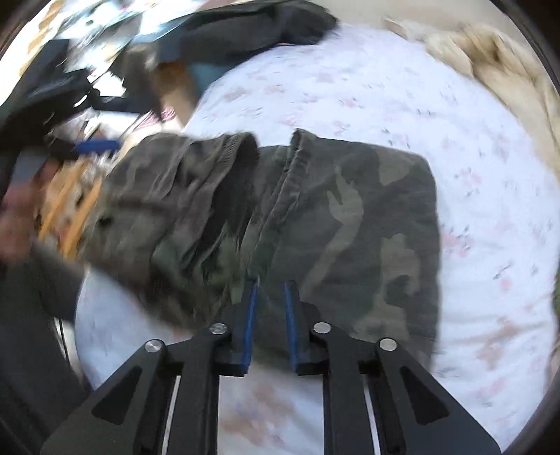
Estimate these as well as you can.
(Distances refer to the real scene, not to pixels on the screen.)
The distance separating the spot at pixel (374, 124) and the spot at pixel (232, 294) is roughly 0.33 meters.
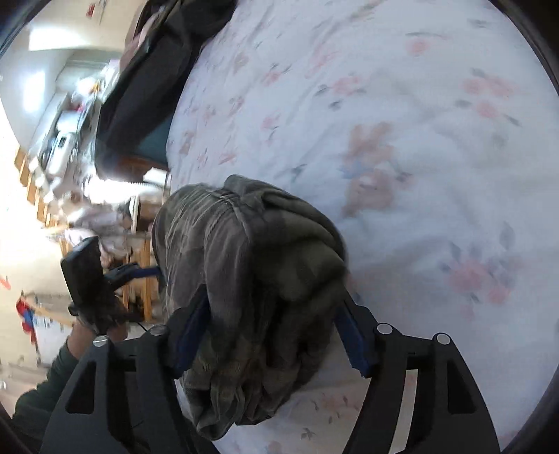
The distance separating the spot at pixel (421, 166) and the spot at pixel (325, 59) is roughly 0.15 meters.
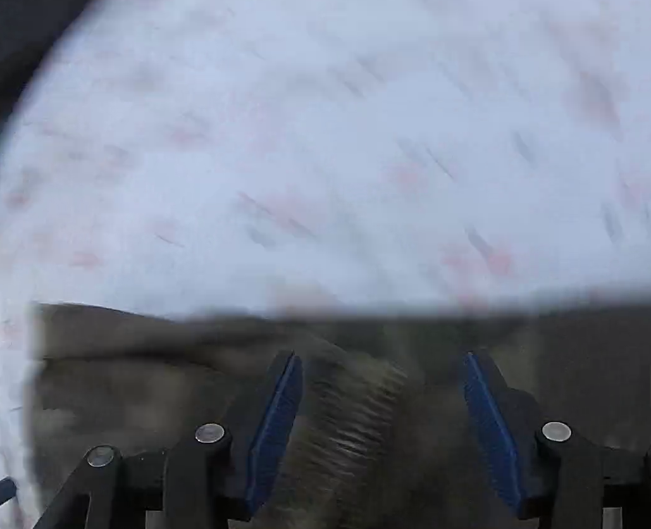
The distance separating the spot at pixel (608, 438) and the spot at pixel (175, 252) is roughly 0.30 meters.
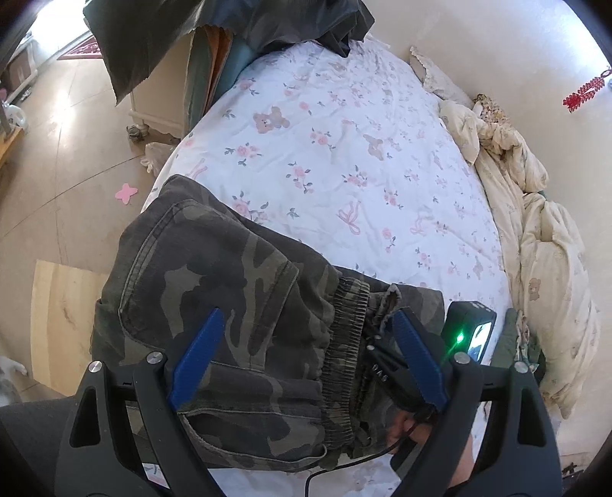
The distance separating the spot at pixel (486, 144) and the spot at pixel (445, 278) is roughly 0.74 meters.
